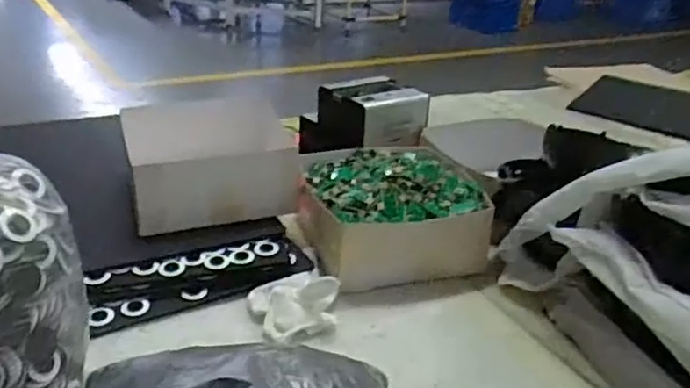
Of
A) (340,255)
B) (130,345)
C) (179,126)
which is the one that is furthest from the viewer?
(179,126)

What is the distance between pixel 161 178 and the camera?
29.18 inches

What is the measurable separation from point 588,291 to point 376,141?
0.372 meters

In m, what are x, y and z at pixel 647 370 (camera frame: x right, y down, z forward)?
(0.289, 0.168, 0.617)

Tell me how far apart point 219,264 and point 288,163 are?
5.86 inches

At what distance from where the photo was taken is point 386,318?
726mm

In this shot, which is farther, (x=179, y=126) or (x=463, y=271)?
(x=179, y=126)

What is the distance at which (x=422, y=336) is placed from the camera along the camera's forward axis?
707mm

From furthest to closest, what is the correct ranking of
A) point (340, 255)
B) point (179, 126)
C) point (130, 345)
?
point (179, 126)
point (340, 255)
point (130, 345)

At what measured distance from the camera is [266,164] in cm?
78.1

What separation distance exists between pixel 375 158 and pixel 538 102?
28.20 inches

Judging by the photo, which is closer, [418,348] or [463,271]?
[418,348]

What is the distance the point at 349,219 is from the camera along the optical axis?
755mm

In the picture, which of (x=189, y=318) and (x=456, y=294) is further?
(x=456, y=294)

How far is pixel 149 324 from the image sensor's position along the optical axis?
0.688 m

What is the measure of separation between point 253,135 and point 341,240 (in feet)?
1.028

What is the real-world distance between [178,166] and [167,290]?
14.1cm

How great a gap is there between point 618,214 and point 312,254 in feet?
1.172

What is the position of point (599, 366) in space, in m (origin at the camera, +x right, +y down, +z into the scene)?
(0.259, 0.176, 0.660)

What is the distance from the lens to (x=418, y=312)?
0.744 m

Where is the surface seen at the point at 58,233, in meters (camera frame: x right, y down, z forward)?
(-0.219, 0.030, 0.493)

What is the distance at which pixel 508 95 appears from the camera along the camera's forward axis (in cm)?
149.2

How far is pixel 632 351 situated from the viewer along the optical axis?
25.26 inches
